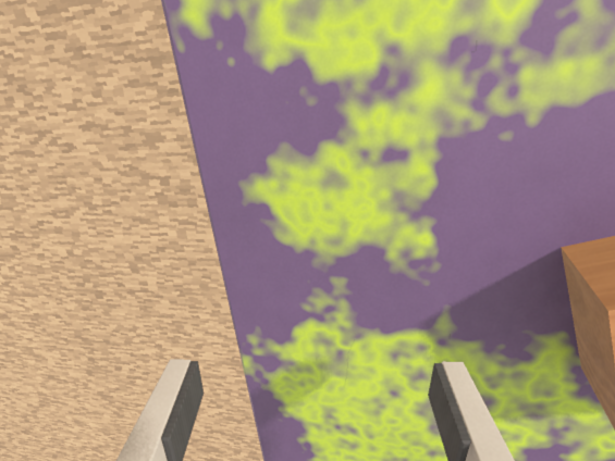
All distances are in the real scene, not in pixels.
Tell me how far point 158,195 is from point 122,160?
0.425ft

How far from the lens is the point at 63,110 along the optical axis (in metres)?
1.035

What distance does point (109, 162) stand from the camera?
107.9 cm

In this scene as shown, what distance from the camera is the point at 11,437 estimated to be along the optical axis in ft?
6.259

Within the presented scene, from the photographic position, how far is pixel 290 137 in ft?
0.372

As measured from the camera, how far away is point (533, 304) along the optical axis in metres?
0.121

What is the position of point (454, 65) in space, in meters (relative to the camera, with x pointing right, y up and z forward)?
(0.036, 0.041, 0.096)

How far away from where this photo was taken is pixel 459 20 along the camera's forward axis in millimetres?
92

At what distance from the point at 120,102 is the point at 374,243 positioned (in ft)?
3.450

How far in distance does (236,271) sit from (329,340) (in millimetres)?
43

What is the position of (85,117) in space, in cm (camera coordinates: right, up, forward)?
(-58.3, 29.6, 103.2)

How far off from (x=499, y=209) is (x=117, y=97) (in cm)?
107.8

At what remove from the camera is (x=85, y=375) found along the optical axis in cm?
155.1

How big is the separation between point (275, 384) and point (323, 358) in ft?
0.090

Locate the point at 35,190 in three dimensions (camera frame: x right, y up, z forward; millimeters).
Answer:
(-816, 118, 1179)

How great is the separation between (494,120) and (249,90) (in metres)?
0.066

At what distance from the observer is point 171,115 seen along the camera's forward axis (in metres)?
0.978

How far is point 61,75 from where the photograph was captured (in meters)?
0.992

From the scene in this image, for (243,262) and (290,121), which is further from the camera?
(243,262)
